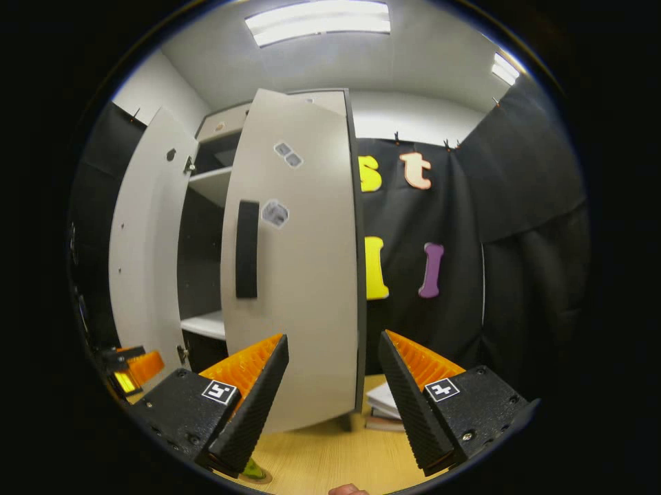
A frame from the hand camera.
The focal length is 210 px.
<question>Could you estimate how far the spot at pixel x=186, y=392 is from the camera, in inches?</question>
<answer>About 1.8 inches.</answer>
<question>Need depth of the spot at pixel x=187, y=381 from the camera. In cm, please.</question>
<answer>About 5.6 centimetres.</answer>
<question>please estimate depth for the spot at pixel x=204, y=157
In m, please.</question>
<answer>About 0.515 metres.</answer>
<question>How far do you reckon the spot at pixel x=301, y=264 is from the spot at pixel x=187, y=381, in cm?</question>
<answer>About 29.2 centimetres.</answer>
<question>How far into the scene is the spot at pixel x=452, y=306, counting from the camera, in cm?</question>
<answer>About 79.3 centimetres.</answer>
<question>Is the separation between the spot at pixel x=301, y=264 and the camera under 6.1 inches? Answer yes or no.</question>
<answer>No.</answer>
